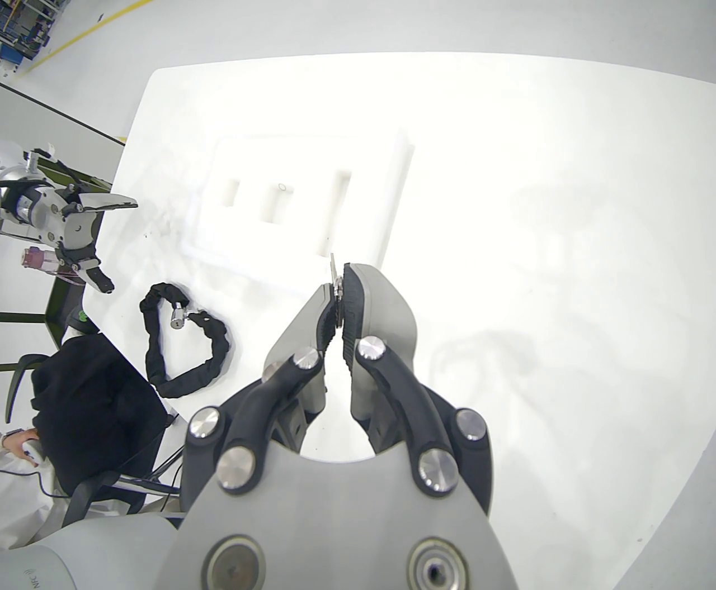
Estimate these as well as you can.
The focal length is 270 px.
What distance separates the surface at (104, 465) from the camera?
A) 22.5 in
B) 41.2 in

A) 22.5 in

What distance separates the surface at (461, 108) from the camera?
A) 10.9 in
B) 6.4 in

A) 10.9 in

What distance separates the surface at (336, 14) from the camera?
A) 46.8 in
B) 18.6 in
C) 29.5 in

A) 46.8 in

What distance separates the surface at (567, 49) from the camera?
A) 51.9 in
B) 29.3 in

B) 29.3 in

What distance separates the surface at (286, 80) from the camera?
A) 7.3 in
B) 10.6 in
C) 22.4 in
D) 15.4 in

D) 15.4 in

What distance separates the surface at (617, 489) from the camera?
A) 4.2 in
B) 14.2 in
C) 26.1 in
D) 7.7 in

D) 7.7 in

